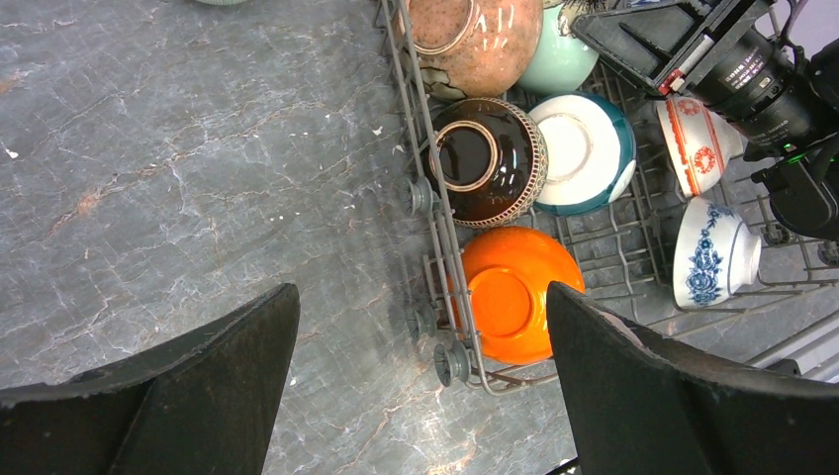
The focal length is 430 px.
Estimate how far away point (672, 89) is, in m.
0.33
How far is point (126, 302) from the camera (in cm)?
30.7
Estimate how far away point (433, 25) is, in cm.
32.8
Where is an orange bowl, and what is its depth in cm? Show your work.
Location: (516, 259)
Edges: (514, 227), (540, 360)
Span in the image = √((540 - 514)² + (360 - 227)²) = 136 px
True span ≈ 10.5 cm
Depth = focal length · true span / span in the image = 430 · 10.5 / 136 = 33.2 cm
